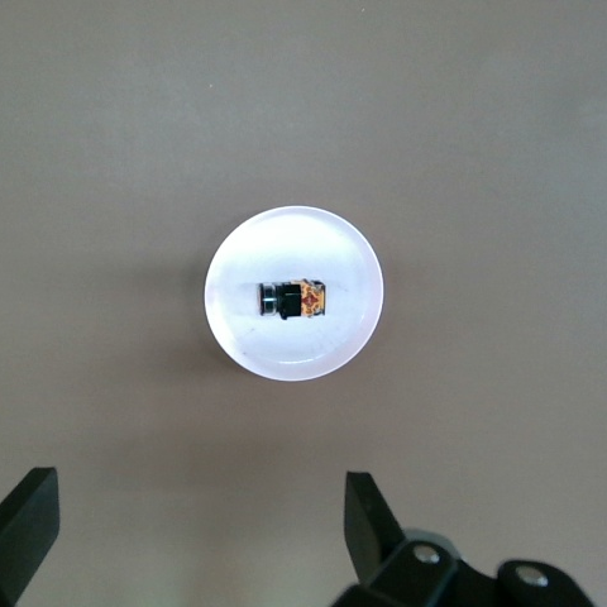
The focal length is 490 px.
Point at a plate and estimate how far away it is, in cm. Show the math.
Location: (287, 243)
Edges: (205, 293), (382, 293)
Apparent size = 382 - 205 = 177 px
Real size ≈ 18.4 cm
Distance from the camera = focal length * real size / apparent size = 490 * 18.4 / 177 = 50.9 cm
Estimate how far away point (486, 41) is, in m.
0.473
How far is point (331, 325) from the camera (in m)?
0.533
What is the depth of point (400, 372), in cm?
54.7
